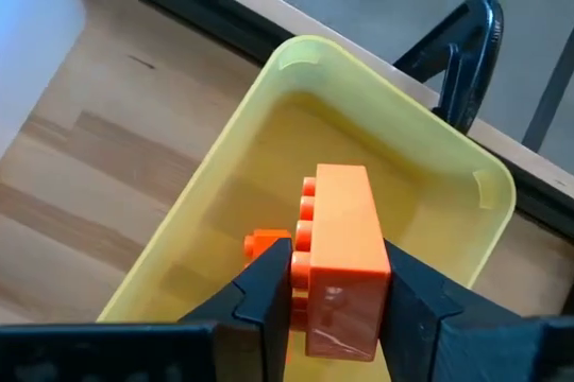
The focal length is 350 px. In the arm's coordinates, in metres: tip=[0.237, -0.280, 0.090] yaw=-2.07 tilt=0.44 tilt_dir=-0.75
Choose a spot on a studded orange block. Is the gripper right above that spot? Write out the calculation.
Studded orange block: at (341, 255)
Going straight down, the gripper lands at: (331, 250)
Gap right in the picture ≈ -0.003 m
Gap up in the picture ≈ 0.002 m
Picture right, in the arm's axes = (cos(yaw), sin(yaw)) = (cos(-2.07), sin(-2.07)) = (-0.479, -0.878)
Picture up, in the arm's axes = (-sin(yaw), cos(yaw)) = (0.878, -0.479)
Move = gap right * picture right + gap up * picture up = -0.003 * (-0.479, -0.878) + 0.002 * (0.878, -0.479) = (0.003, 0.002) m
Target = tip + move = (0.237, -0.280) + (0.003, 0.002) = (0.240, -0.278) m
Distance to move = sqrt(0.003^2 + 0.002^2) = 0.004 m
Lined up (within 0.02 m)? 0.004 < 0.02, so yes
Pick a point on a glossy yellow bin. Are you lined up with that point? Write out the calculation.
Glossy yellow bin: at (451, 171)
Going straight down, the gripper lands at: (331, 250)
Gap right in the picture ≈ 0.079 m
Gap up in the picture ≈ 0.035 m
Picture right, in the arm's axes = (cos(yaw), sin(yaw)) = (cos(-2.07), sin(-2.07)) = (-0.479, -0.878)
Picture up, in the arm's axes = (-sin(yaw), cos(yaw)) = (0.878, -0.479)
Move = gap right * picture right + gap up * picture up = 0.079 * (-0.479, -0.878) + 0.035 * (0.878, -0.479) = (-0.007, -0.086) m
Target = tip + move = (0.237, -0.280) + (-0.007, -0.086) = (0.230, -0.366) m
Distance to move = sqrt((-0.007)^2 + (-0.086)^2) = 0.086 m
Lined up (within 0.02 m)? 0.086 >= 0.02, so no
